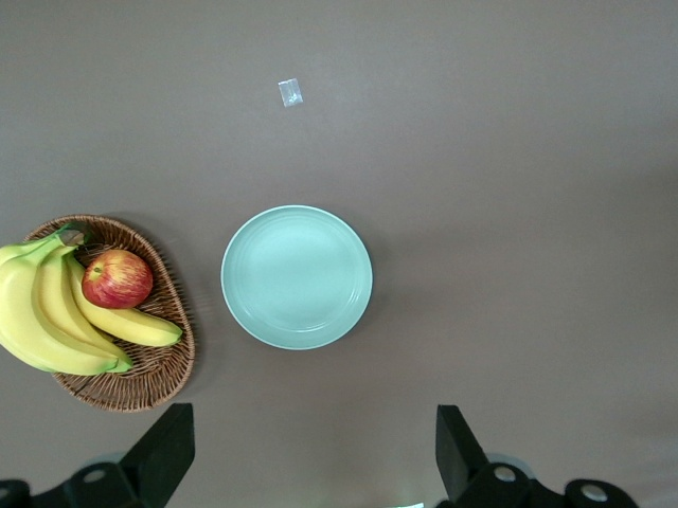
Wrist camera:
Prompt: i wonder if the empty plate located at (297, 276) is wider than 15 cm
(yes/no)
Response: Yes.

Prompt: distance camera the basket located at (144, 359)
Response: 57.3 cm.

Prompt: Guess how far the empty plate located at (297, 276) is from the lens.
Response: 55.6 cm.

